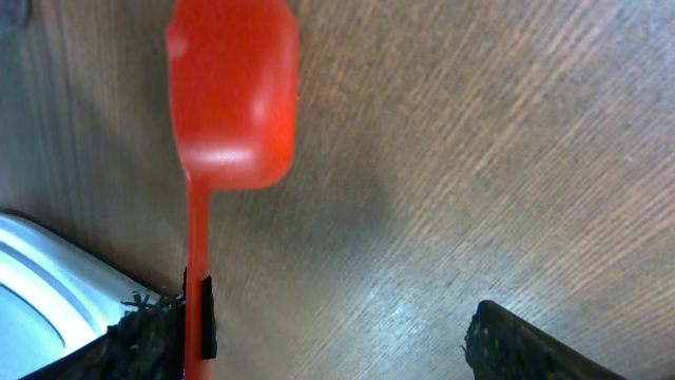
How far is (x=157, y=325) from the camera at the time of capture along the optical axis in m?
0.077

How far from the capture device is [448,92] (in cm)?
11.2

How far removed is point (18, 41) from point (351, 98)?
0.165 metres

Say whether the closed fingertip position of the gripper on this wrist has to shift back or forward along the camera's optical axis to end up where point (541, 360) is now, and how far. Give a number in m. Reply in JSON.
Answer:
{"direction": "back", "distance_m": 0.031}

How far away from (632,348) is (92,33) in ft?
0.868

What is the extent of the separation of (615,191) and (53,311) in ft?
1.069

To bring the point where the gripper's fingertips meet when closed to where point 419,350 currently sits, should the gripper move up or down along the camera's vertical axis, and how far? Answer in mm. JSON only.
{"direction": "down", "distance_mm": 54}

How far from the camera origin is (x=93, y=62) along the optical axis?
0.153 metres

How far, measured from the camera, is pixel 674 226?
0.111 metres

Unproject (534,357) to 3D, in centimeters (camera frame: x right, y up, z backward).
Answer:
(3.9, -3.3, -6.6)

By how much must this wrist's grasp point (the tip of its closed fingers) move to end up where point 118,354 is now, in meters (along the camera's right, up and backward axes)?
(-0.040, 0.004, 0.031)

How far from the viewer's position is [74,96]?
0.169 meters

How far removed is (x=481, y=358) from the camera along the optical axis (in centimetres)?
8.9

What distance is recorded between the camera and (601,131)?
0.103m

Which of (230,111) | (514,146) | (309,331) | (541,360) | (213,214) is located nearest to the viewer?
(541,360)

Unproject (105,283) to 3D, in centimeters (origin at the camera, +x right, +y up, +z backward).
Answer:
(-15.6, -6.4, -23.2)

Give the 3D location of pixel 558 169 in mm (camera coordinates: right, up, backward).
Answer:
(75, 7, -113)

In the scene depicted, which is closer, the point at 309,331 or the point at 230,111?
the point at 230,111

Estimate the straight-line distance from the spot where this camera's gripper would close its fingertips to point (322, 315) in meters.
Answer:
0.112

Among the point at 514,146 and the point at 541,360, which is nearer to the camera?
the point at 541,360

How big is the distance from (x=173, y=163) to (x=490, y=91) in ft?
0.479

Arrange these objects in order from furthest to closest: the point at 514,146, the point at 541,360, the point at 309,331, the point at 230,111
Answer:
the point at 309,331 > the point at 514,146 > the point at 230,111 > the point at 541,360

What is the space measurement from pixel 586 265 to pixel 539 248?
1.8cm

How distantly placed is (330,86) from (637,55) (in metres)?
0.089

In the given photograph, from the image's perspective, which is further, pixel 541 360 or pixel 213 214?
pixel 213 214

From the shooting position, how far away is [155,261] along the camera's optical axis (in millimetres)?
228

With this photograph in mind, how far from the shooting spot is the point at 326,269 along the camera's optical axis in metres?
0.177
